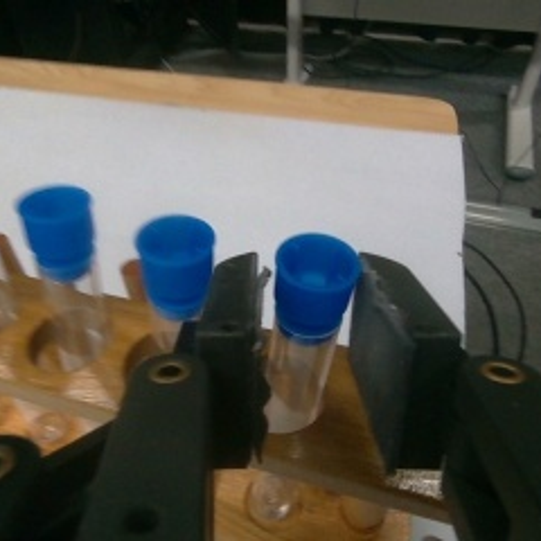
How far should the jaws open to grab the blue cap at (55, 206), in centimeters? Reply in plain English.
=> 1.4 centimeters, roughly.
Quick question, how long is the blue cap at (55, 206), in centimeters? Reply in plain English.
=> Approximately 2.2 centimeters.
